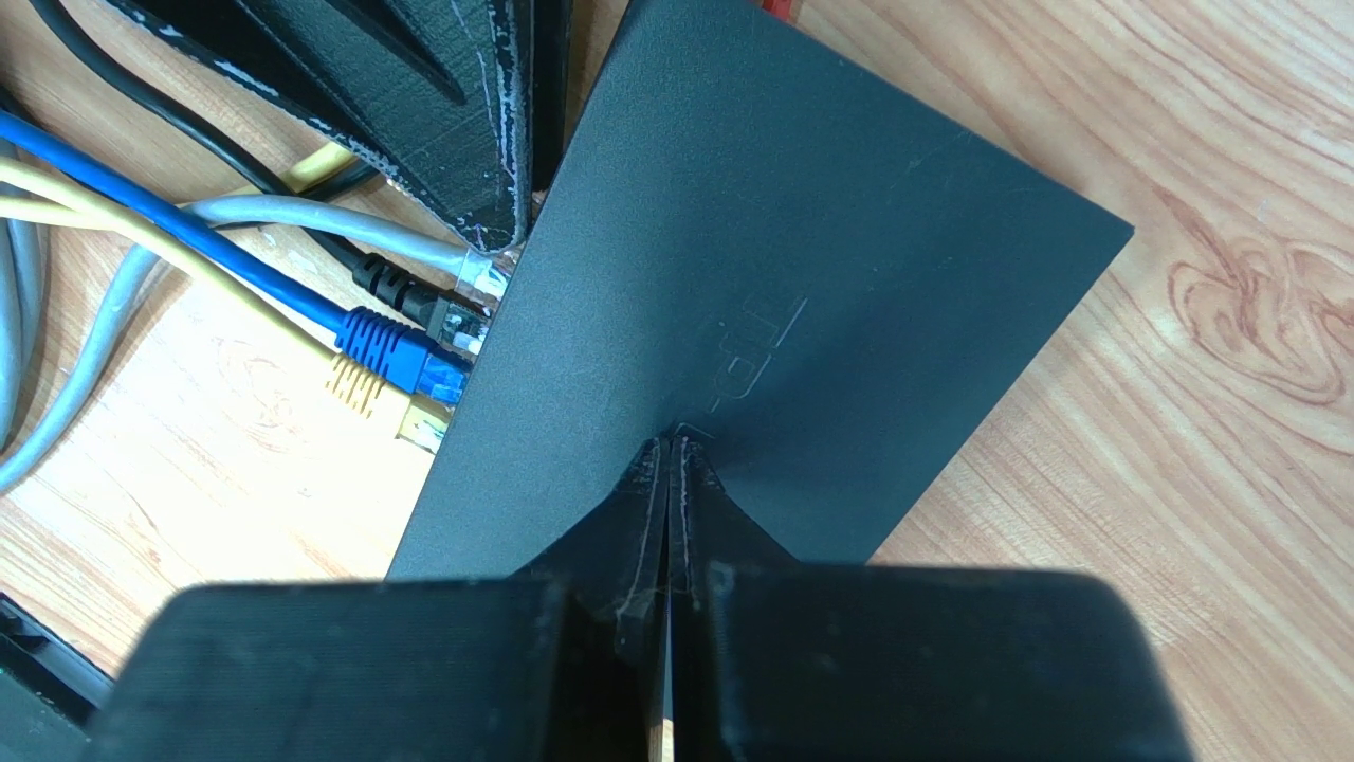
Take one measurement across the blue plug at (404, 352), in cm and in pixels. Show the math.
True span ~ 1.4 cm
Edge pixels: (390, 384), (415, 329)
Apparent span = sqrt((415 - 390)**2 + (384 - 329)**2) = 60 px
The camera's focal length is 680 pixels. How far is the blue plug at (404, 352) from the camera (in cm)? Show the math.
Depth = focal length * true span / apparent span = 680 * 1.4 / 60 = 15.9 cm
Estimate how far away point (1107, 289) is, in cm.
15.0
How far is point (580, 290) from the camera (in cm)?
13.9
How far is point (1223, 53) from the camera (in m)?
0.13
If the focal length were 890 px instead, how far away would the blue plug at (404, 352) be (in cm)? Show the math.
Depth = focal length * true span / apparent span = 890 * 1.4 / 60 = 20.8 cm
